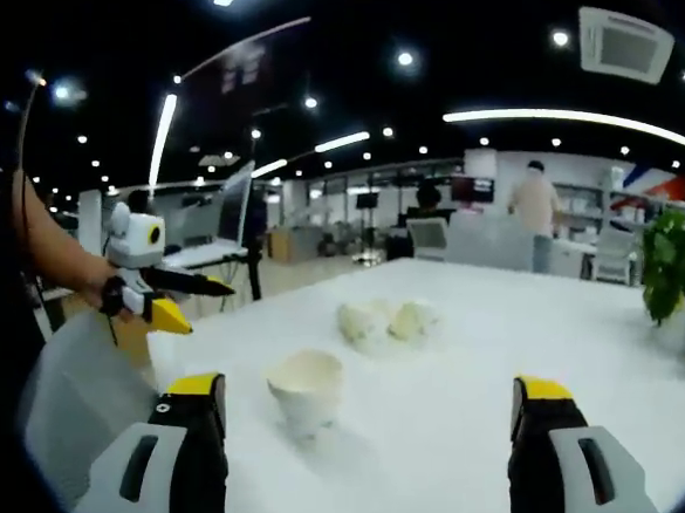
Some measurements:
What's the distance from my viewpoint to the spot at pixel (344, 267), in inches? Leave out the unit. 198.4
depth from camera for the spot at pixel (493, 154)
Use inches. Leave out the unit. 169.3
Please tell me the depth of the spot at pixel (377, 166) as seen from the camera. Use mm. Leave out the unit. 5773
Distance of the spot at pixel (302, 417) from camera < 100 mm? no
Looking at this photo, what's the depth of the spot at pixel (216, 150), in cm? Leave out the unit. 456.7
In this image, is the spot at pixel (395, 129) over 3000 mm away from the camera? yes
